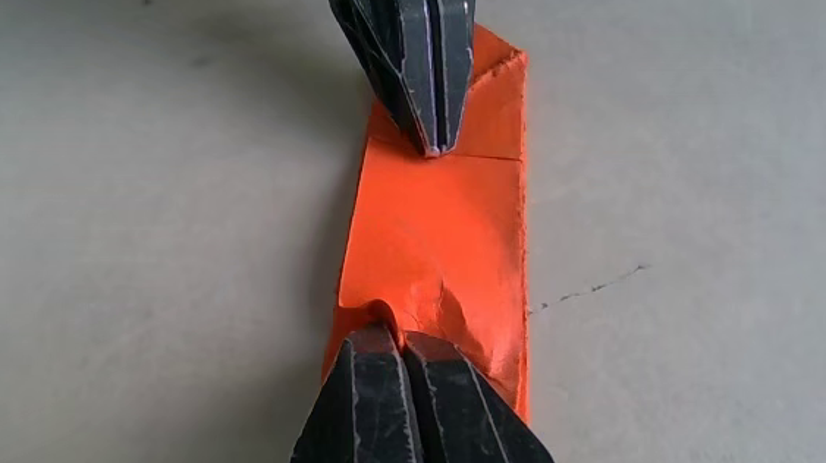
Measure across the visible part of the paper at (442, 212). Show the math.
Actual span ≈ 3.7 cm
Opposite edges: (356, 198), (525, 227)
Apparent span = √((525 − 356)² + (227 − 198)²) = 171 px
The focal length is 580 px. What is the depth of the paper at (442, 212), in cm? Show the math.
Distance = focal length × actual span ÷ apparent span = 580 × 3.7 ÷ 171 = 12.5 cm
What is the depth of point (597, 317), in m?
0.11
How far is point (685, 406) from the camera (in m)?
0.10
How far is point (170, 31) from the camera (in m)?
0.16
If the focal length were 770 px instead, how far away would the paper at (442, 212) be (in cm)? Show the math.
Distance = focal length × actual span ÷ apparent span = 770 × 3.7 ÷ 171 = 16.7 cm
